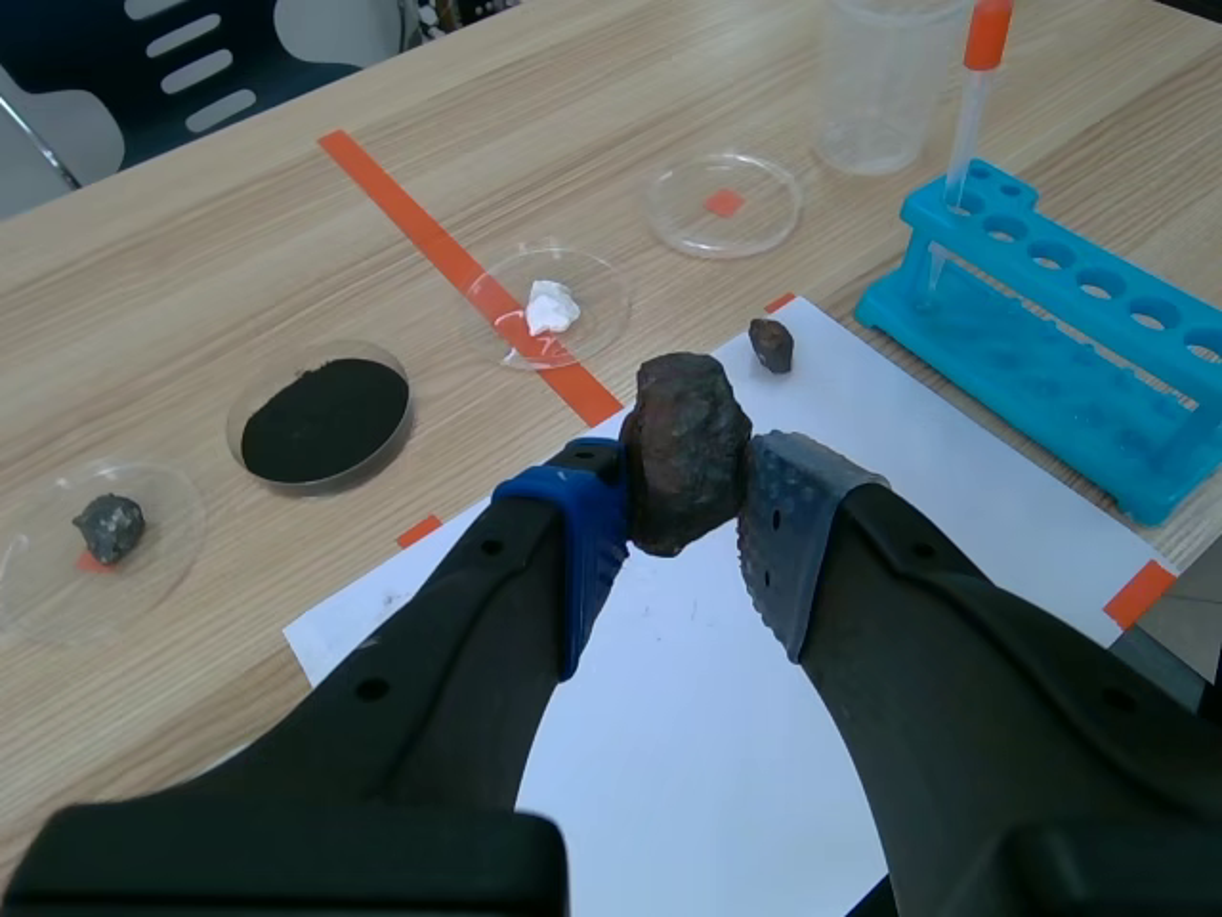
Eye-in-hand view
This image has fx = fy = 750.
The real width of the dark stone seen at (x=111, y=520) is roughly 1.1 in.
